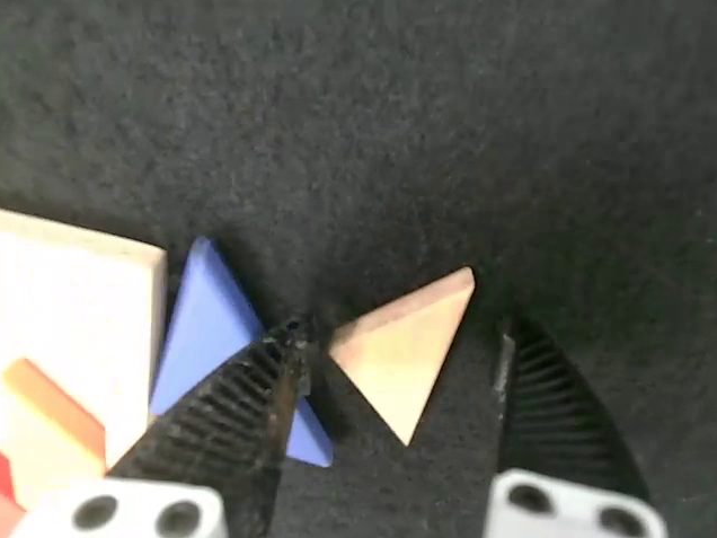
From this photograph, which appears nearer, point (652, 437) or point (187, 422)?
point (187, 422)

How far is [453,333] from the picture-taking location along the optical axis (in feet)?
0.37

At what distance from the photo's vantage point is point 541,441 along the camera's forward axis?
0.09 m

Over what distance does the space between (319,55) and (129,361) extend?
8.1cm

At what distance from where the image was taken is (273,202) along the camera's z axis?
0.338 ft

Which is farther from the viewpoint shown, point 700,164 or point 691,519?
point 691,519

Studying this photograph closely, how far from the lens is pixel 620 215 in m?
0.10

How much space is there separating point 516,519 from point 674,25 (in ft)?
0.27

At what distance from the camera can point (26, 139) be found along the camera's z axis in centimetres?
9.8

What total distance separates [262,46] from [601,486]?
0.09m

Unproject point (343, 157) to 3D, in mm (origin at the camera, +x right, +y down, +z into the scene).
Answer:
(-3, -21, 98)

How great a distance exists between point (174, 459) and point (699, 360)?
0.379 ft

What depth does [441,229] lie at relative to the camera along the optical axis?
0.10m

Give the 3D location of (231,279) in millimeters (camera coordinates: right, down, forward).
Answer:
(-27, 2, 110)

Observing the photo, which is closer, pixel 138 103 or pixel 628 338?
pixel 138 103

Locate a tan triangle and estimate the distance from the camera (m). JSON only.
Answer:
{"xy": [398, 349], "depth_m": 0.115}

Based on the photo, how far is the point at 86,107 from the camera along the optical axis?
0.309ft

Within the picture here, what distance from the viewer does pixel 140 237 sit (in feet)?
0.36
